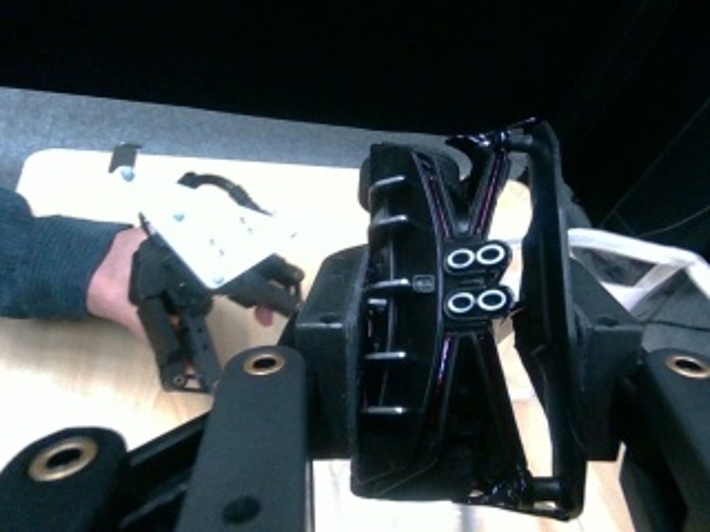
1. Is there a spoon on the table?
No, no spoon in view.
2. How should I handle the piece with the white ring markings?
Keep a steady, moderate grip on its solid body and avoid squeezing the thin struts.
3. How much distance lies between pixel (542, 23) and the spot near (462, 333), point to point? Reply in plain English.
~149.5 cm
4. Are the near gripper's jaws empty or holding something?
They're holding a ribbed black part between them.
